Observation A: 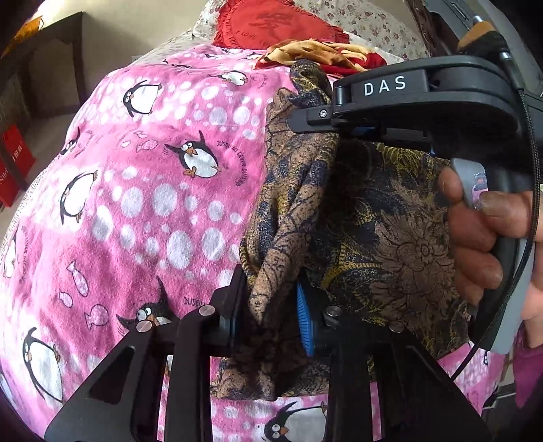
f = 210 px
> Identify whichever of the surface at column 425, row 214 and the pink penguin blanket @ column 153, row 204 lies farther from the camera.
the surface at column 425, row 214
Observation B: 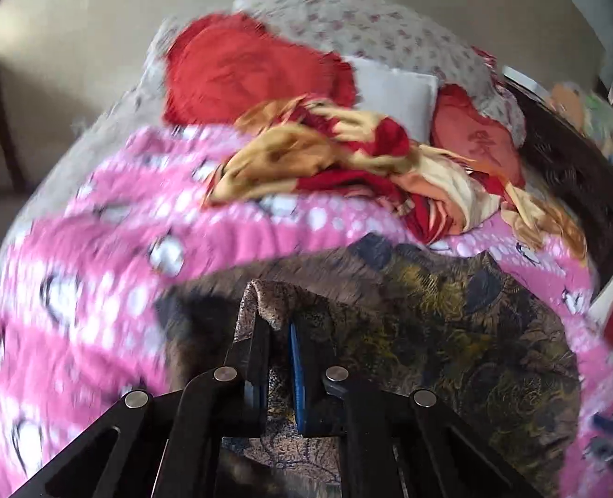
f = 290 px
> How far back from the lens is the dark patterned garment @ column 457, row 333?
~22.4 cm
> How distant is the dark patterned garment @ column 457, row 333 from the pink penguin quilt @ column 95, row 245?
~34.0 cm
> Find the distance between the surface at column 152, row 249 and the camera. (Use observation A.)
~12.4 cm
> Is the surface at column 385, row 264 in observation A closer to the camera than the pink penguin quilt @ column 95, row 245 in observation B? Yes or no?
yes
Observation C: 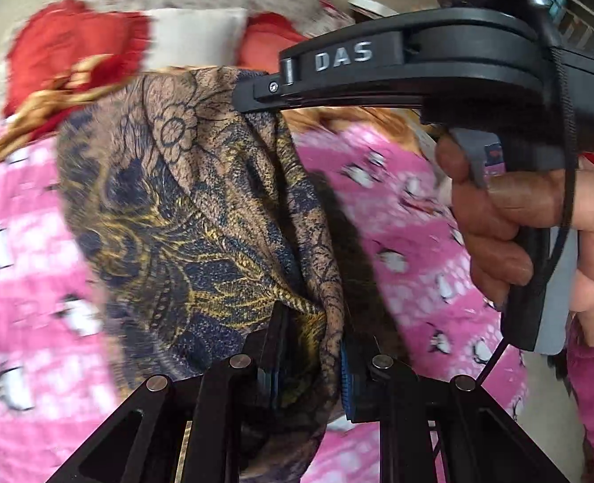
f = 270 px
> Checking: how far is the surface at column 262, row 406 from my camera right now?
~6.7 cm
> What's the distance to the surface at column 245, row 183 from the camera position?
~12.6 cm
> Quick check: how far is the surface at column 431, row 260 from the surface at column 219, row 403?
~41.5 cm
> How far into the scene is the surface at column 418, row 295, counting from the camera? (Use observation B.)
~23.3 cm
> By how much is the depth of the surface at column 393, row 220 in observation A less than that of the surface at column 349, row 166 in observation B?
12.2 cm
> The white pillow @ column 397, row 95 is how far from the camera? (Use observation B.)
~63.2 cm
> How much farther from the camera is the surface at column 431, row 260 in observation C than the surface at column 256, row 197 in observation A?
23.4 cm
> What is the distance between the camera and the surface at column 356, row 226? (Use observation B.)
~28.7 cm
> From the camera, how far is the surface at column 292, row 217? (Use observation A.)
~11.2 cm
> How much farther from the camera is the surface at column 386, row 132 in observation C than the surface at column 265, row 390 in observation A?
47.1 cm
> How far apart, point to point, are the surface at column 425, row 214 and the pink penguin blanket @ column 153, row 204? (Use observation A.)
~27.1 cm
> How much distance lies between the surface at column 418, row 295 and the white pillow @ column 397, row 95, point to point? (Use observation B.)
~60.1 cm
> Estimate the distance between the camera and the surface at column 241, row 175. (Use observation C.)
~12.6 cm
